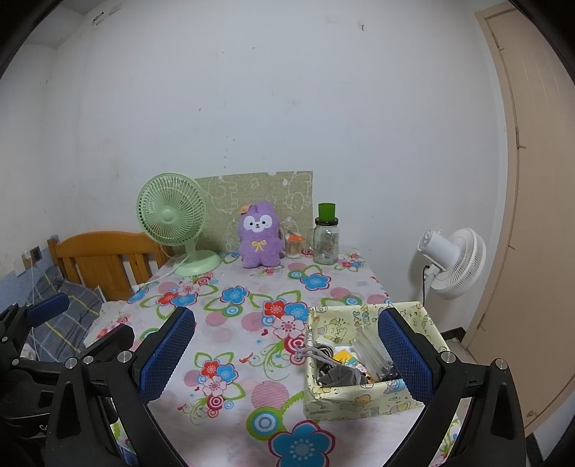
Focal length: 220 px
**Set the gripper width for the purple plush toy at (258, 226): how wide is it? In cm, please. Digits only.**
12.7

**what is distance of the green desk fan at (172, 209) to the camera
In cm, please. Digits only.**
53.6

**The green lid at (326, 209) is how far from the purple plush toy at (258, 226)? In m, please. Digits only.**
0.218

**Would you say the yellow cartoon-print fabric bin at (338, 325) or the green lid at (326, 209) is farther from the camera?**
green lid

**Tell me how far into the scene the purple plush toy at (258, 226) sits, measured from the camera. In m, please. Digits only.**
0.697

